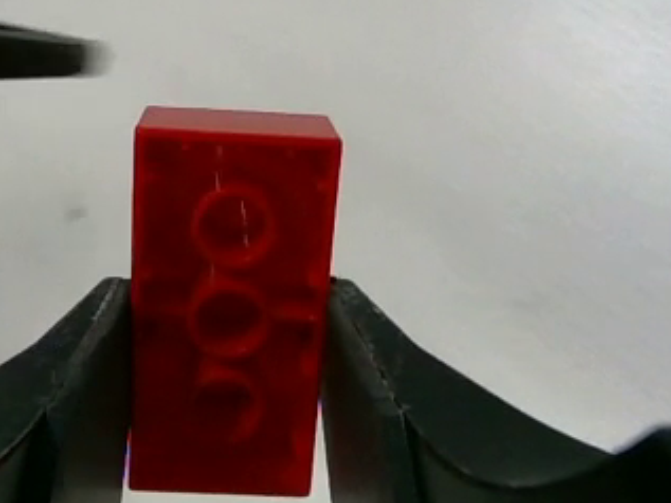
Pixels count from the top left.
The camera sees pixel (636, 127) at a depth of 0.321 metres.
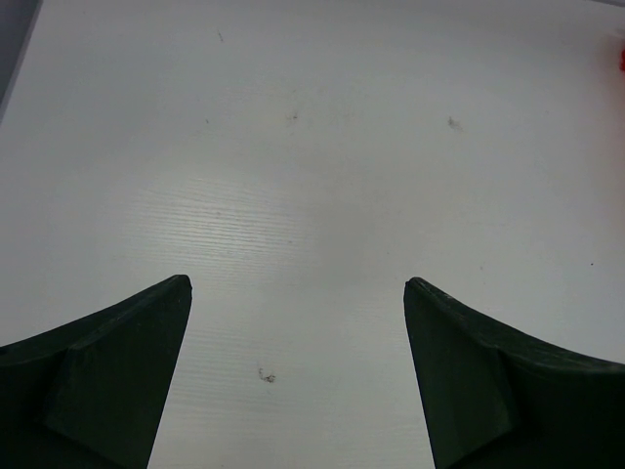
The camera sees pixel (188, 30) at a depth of 0.430 metres.
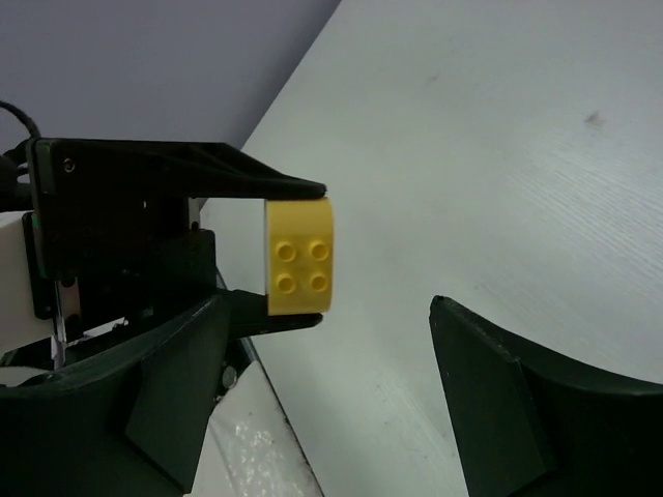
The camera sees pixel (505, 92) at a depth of 0.418 metres.
